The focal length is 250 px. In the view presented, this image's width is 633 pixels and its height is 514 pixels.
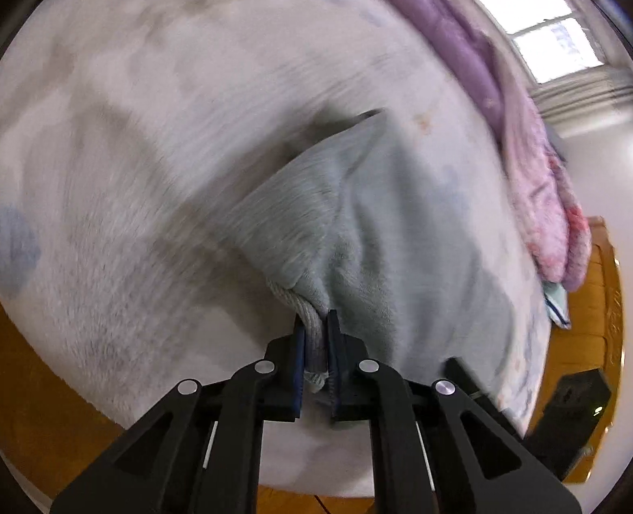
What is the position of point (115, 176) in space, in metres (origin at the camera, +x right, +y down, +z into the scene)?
(-0.121, -0.049, 0.108)

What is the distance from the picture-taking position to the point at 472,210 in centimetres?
34.8

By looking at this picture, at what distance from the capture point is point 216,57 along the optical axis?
14.6 centimetres

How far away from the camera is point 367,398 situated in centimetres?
6.5

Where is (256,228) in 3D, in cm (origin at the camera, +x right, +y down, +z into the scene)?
(-3.2, -1.5, 13.1)

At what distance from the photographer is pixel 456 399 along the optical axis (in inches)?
2.17

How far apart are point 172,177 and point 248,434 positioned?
14.3cm

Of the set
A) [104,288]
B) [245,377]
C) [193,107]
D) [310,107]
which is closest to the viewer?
[245,377]

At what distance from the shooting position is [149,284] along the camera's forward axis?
11.8 centimetres

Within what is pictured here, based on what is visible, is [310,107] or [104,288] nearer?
[104,288]

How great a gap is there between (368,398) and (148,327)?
121mm

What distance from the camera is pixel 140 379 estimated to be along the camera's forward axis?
0.349 feet

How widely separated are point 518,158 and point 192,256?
0.873 meters

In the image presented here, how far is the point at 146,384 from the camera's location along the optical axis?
4.24 inches

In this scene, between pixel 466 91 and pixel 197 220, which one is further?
pixel 466 91

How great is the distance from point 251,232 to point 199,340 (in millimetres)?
71

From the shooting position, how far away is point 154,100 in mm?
121

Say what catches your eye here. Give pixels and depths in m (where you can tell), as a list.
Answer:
- grey sweatshirt (397, 222)
- white fleece bed cover (113, 157): 0.107 m
- window (559, 39)
